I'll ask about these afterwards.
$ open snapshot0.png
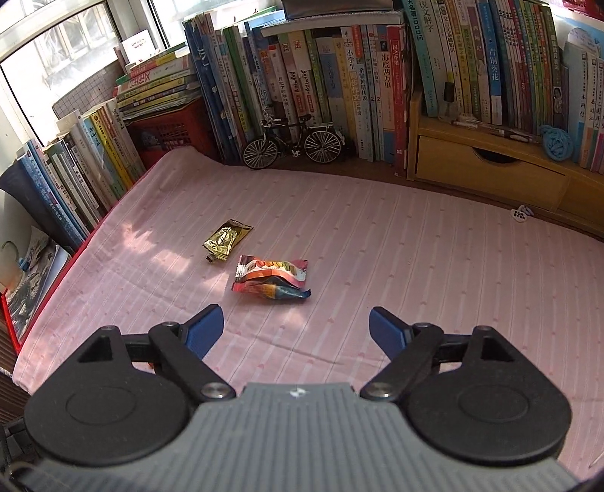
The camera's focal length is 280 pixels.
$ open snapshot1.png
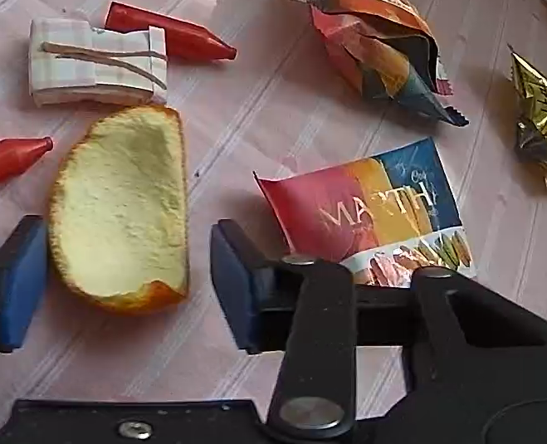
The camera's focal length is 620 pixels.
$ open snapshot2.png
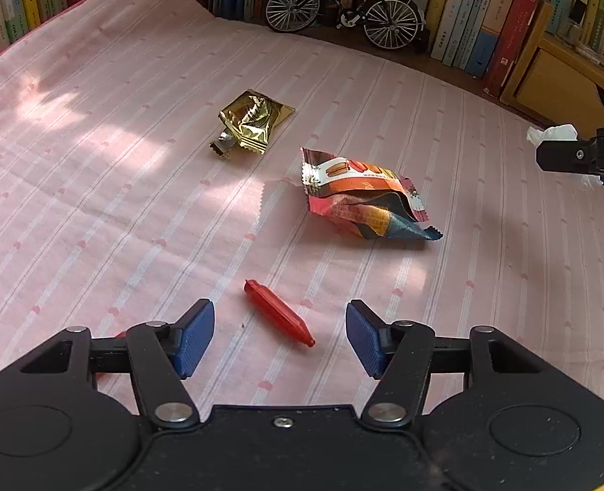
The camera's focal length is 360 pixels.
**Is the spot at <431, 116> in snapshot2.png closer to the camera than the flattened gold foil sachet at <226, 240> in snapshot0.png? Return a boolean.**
True

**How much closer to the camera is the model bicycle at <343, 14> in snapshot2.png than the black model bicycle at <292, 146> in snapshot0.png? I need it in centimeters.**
13.3 centimeters.

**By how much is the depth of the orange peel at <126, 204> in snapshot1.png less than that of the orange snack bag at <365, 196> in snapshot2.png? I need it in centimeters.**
4.0 centimeters.

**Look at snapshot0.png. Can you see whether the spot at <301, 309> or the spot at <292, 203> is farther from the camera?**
The spot at <292, 203>.

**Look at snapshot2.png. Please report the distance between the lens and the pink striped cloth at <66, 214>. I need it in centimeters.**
19.8 centimeters.

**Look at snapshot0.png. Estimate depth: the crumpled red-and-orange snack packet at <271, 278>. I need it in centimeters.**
30.5 centimeters.

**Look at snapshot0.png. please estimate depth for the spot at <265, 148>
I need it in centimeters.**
46.8 centimeters.

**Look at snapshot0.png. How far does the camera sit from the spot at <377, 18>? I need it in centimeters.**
26.1 centimeters.

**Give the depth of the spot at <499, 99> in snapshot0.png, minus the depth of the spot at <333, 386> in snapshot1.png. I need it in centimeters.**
21.9 centimeters.

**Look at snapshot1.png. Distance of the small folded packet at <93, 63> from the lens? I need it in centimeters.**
17.6 centimeters.

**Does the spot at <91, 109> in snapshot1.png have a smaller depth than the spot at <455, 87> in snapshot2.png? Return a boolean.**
True

